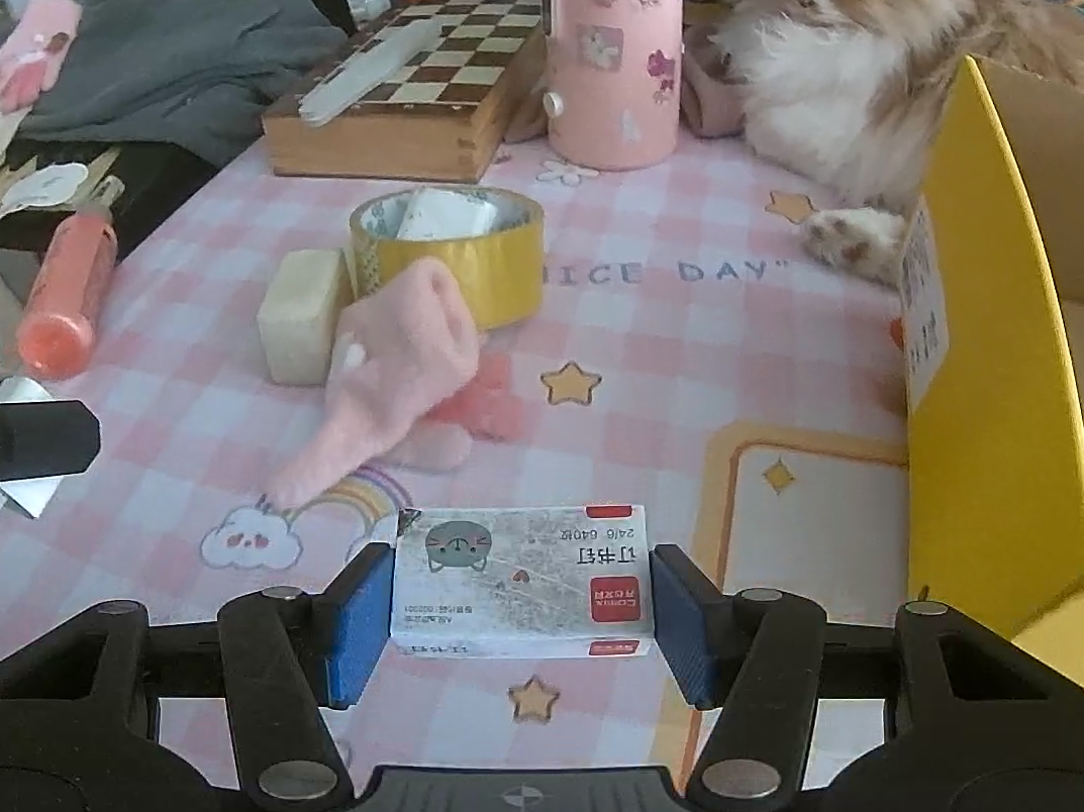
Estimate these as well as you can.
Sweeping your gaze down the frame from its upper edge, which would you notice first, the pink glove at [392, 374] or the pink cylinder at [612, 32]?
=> the pink cylinder
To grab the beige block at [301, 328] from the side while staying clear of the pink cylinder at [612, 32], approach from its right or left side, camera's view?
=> left
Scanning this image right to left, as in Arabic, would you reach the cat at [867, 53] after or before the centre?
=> before
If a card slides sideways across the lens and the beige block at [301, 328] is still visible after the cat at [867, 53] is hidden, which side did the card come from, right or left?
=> right
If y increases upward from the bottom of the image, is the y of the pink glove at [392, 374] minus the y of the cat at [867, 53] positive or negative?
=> negative
